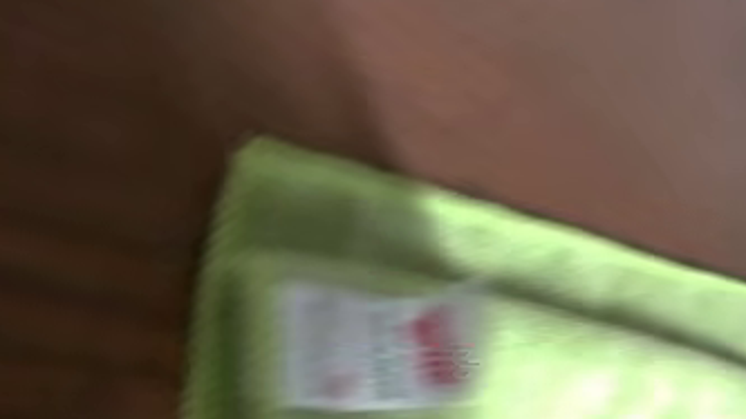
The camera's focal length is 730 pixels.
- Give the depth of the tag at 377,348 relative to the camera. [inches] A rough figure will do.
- 5 in
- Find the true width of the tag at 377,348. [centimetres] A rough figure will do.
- 2 cm
